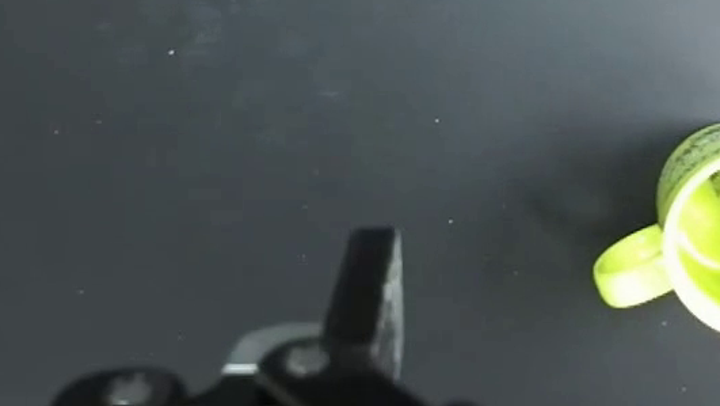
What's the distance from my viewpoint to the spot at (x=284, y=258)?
Around 22.6 in.
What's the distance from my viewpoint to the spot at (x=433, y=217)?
Around 21.6 in.
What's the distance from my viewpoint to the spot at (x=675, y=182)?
Around 17.4 in.
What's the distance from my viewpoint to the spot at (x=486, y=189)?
Around 21.1 in.
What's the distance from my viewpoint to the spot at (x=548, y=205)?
Around 20.9 in.
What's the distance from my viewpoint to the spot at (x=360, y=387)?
Around 4.4 in.
